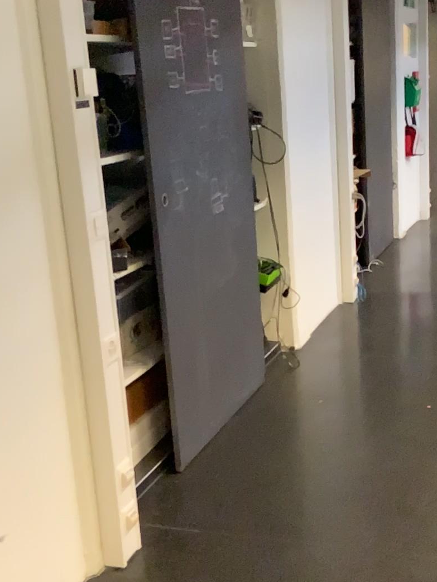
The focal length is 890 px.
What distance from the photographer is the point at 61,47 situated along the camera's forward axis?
250cm

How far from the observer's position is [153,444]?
3.36 m

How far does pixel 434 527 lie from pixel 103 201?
1.68 metres

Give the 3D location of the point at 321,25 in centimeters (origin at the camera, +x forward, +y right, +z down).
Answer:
(497, 58, -149)

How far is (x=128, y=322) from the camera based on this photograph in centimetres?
335

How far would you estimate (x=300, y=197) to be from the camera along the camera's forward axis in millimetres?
4850

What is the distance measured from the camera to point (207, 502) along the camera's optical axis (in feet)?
10.5

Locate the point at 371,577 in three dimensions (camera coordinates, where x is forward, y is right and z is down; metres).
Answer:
(2.62, 0.46, 0.86)

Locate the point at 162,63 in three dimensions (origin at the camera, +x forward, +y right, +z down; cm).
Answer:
(330, -21, -84)

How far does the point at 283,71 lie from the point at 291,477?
90.0 inches

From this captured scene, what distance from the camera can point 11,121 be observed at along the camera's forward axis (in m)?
2.39

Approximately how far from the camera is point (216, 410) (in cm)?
387

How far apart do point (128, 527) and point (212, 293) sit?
123cm

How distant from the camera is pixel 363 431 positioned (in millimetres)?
3690

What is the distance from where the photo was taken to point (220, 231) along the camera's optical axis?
3.88m
